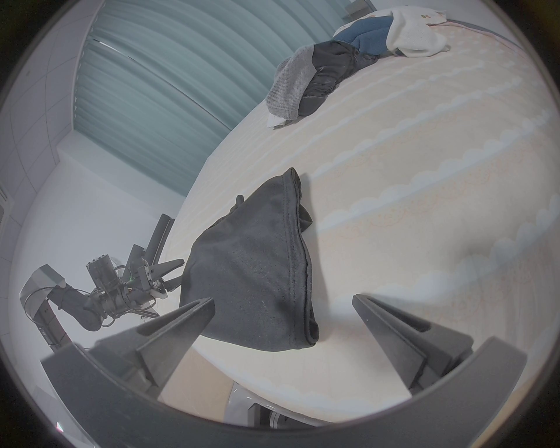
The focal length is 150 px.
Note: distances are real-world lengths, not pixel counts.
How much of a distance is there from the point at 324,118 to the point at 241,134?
61.7 centimetres

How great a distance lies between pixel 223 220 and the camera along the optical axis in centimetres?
25.2

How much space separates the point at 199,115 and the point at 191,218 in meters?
1.443

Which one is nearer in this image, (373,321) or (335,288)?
(373,321)

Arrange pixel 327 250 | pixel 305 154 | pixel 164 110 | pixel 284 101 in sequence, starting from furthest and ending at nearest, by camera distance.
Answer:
pixel 164 110, pixel 284 101, pixel 305 154, pixel 327 250

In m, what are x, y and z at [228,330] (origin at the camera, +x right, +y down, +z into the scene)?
(-0.059, 0.122, 0.146)

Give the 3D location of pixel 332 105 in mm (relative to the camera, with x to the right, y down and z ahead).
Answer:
(101, -227, 236)

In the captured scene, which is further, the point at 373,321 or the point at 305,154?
the point at 305,154

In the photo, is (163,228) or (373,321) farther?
(163,228)

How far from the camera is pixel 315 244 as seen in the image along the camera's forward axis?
0.141 m

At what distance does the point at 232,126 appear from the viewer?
1436mm

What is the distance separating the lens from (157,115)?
47.52 inches

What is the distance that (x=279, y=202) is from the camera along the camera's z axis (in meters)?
0.175

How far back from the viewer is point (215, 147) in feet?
5.409

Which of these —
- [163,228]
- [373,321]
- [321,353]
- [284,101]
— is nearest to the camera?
[373,321]

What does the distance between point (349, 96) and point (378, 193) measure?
0.234 metres

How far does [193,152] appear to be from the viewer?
169.2 centimetres

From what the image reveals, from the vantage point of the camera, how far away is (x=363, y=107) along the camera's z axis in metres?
0.176

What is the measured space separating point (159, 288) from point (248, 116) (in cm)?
116.2

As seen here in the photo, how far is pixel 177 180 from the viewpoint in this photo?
2096mm

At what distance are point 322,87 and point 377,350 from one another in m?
0.428

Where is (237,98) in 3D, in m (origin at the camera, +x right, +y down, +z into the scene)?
(-0.413, -1.224, 1.185)

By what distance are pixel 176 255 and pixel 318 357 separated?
2.072ft
